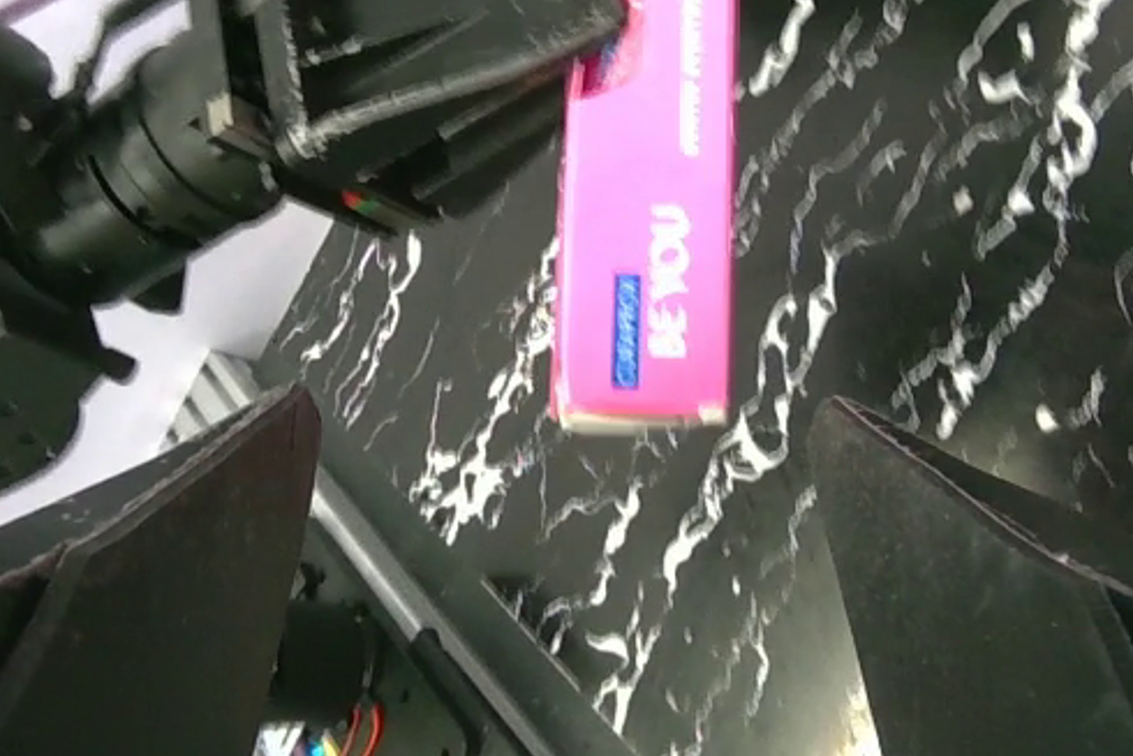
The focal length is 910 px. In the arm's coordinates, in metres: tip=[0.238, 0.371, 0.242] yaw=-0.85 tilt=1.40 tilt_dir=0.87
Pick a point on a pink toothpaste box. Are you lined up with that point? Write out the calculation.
Pink toothpaste box: at (650, 132)
Spot straight below the gripper: (997, 591)
Offset right in the picture ≈ 0.014 m (measured in the arm's xy plane; from this camera angle, the point appears left of the landing spot)
Offset up in the picture ≈ 0.058 m
Picture right, in the arm's axes = (cos(yaw), sin(yaw)) = (cos(-0.85), sin(-0.85)) = (0.660, -0.751)
Picture up, in the arm's axes = (-sin(yaw), cos(yaw)) = (0.751, 0.660)
Move = offset right × picture right + offset up × picture up = 0.014 × (0.660, -0.751) + 0.058 × (0.751, 0.660) = (0.053, 0.028) m
Target = tip + move = (0.238, 0.371) + (0.053, 0.028) = (0.291, 0.399) m
Distance to move = √(0.053² + 0.028²) = 0.060 m
Lined up (within 0.02 m)? 0.060 ≥ 0.02, so no
